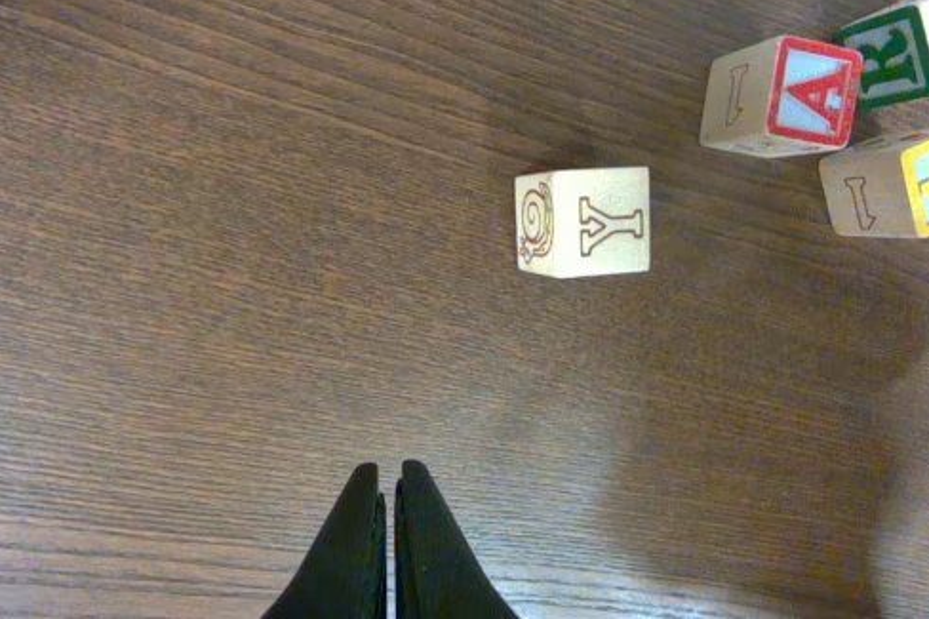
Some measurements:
Not the length, the width: how wide is the lone block at pixel column 581, row 219?
A: 5.9 centimeters
B: 3.9 centimeters
C: 2.6 centimeters
Answer:
B
How much distance separates the camera from the lone block at pixel column 581, row 219?
A: 17.5 centimeters
B: 29.9 centimeters
Answer:
A
Estimate the camera's range to the yellow block at pixel column 916, row 181.
A: 42.5 centimeters
B: 19.4 centimeters
Answer:
B
